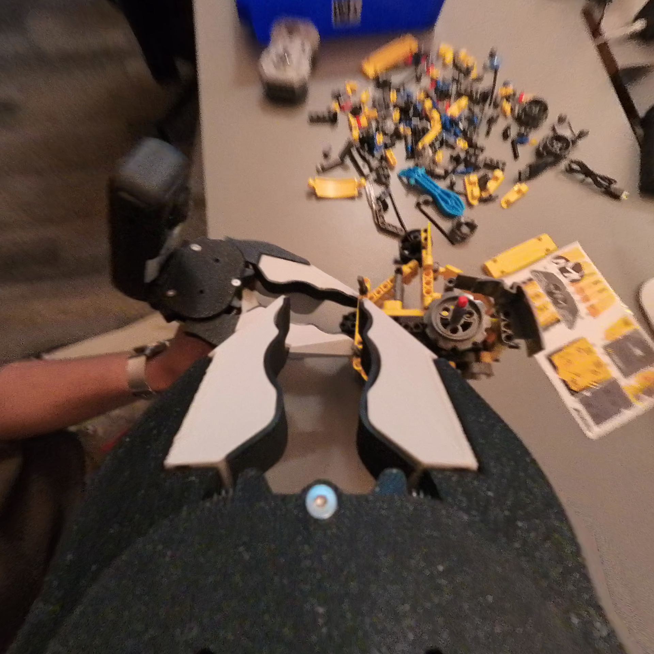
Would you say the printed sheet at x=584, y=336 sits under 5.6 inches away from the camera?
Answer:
Nope.
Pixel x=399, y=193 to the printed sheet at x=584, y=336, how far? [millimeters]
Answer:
274 millimeters.
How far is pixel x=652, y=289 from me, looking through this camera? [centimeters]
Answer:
32.0 centimeters.
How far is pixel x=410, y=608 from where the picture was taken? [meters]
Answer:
0.040 meters.
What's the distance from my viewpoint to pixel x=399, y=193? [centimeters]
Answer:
35.4 centimeters.
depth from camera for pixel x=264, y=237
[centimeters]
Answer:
34.1 centimeters.
